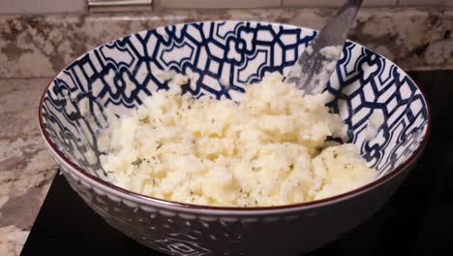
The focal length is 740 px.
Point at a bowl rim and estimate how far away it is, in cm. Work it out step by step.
Location: (235, 208)
Opposite edges: (46, 142), (421, 150)
Size in pixels = √((421 − 46)² + (150 − 142)²) = 375 px
Actual size ≈ 20.1 cm
Depth = focal length × actual size ÷ size in pixels = 740 × 20.1 ÷ 375 = 39.7 cm
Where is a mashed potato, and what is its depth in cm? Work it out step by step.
Location: (233, 149)
Opposite edges: (100, 144), (357, 151)
Size in pixels = √((357 − 100)² + (151 − 144)²) = 257 px
Actual size ≈ 16.7 cm
Depth = focal length × actual size ÷ size in pixels = 740 × 16.7 ÷ 257 = 48.1 cm
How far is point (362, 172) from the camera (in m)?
0.473
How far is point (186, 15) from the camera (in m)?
0.642
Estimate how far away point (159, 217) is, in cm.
38.1
